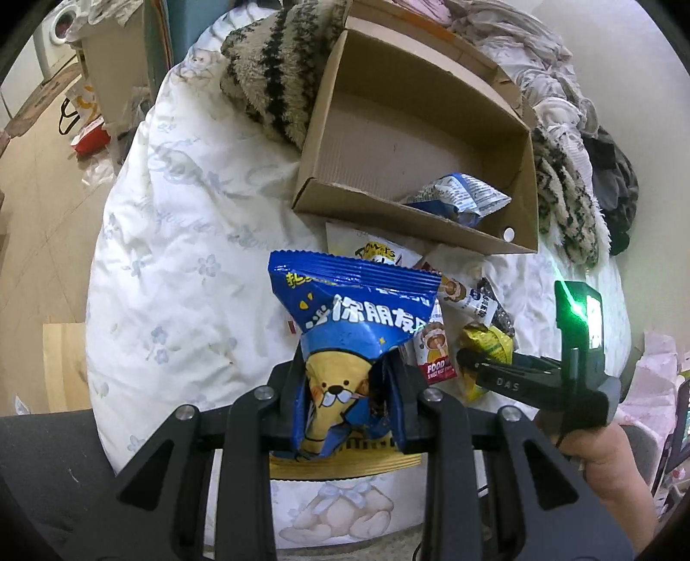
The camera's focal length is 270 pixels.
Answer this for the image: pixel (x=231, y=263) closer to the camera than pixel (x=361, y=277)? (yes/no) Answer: no
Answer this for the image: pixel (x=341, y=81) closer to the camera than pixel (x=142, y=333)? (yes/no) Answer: no
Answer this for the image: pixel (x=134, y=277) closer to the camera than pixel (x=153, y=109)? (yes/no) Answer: yes
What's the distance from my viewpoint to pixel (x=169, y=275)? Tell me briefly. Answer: The depth is 20.2 centimeters.
